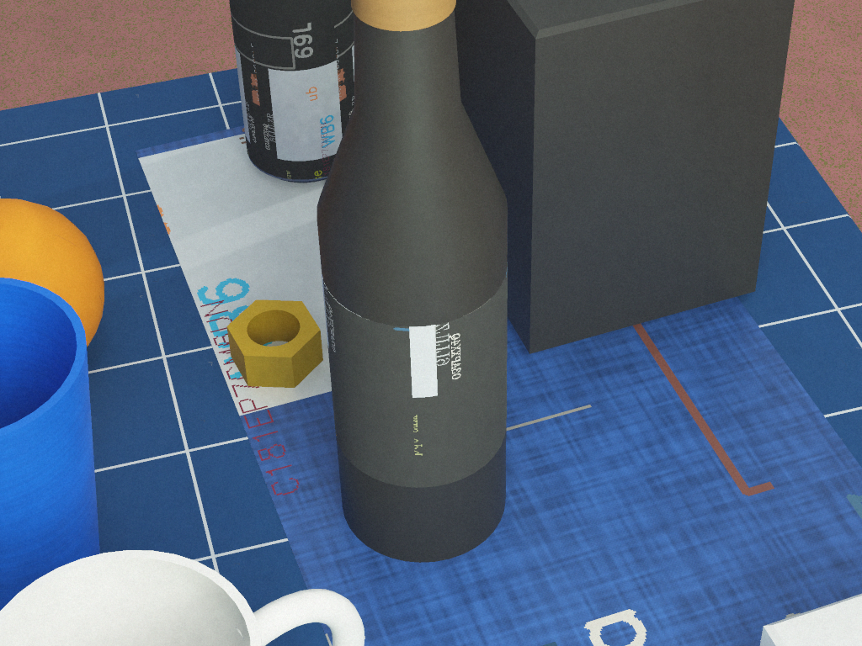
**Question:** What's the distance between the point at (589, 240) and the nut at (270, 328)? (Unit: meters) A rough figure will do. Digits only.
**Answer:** 0.13

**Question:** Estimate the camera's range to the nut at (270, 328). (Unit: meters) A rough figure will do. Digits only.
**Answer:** 0.71

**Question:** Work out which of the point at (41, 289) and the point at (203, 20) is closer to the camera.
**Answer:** point at (41, 289)

